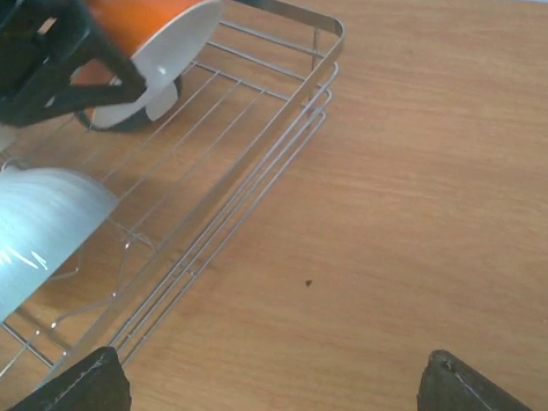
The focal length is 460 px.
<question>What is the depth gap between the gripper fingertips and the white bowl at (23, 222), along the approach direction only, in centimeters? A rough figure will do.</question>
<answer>Estimated 16 cm.</answer>
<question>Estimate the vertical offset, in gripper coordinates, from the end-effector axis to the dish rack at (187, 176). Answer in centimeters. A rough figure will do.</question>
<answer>The gripper's vertical error to the dish rack at (187, 176), expressed in its own frame, is 8 cm down.</answer>
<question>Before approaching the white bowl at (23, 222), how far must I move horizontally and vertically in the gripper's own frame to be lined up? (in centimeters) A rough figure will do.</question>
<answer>The alignment correction needed for the white bowl at (23, 222) in the gripper's frame is 15 cm to the left and 5 cm down.</answer>
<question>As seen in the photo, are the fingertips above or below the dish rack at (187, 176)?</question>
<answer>The fingertips appear below the dish rack at (187, 176) in the photo.</answer>
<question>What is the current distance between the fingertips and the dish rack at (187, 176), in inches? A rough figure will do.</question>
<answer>14 in away.</answer>
